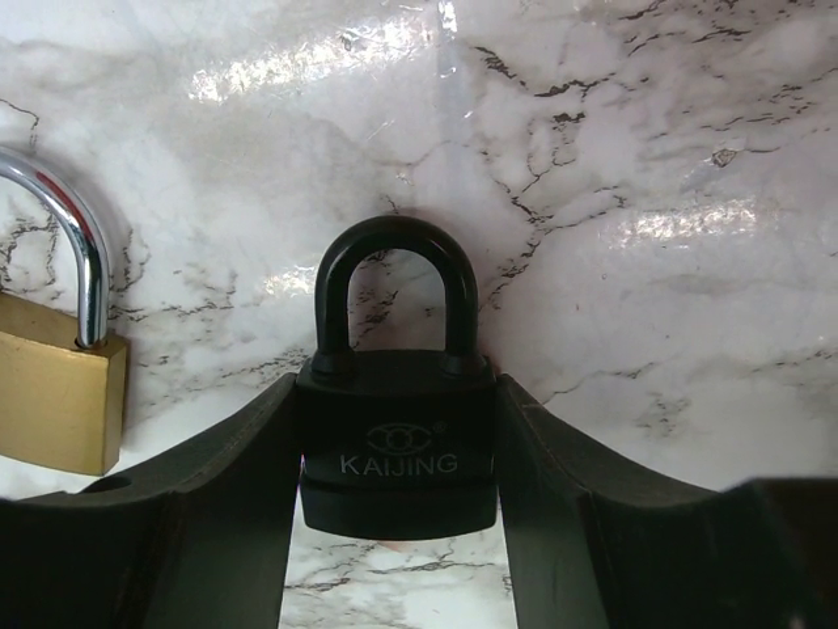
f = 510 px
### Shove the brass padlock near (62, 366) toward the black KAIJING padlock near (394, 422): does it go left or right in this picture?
right

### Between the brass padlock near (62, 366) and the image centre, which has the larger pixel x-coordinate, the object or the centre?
the centre

